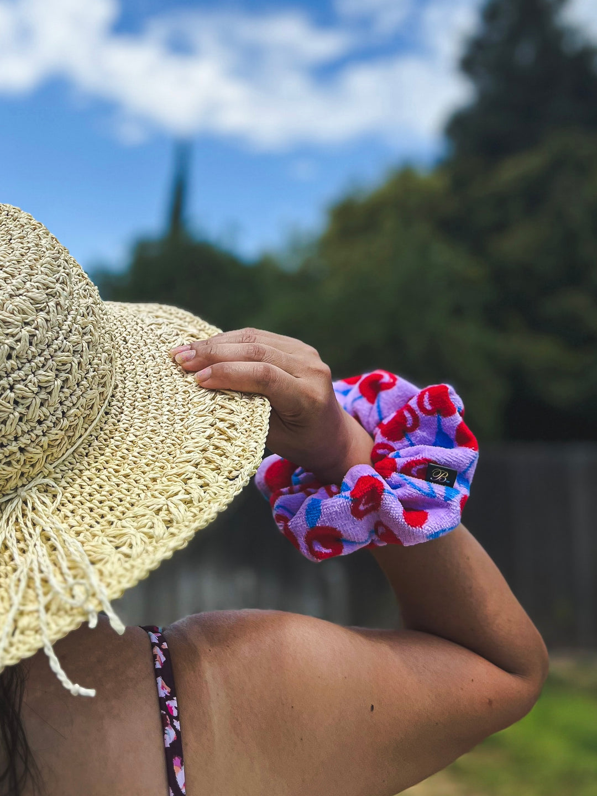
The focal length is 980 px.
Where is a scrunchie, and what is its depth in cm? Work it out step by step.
Position in the image: (389, 477)
Endpoints: (287, 537), (462, 413)
Span in pixels = √((462 − 287)² + (537 − 413)²) = 214 px
Real span ≈ 15.0 cm
Depth = focal length × real span / span in pixels = 980 × 15.0 / 214 = 68.7 cm
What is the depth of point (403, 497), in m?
0.66
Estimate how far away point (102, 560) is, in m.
0.55
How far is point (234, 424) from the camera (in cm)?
62.9
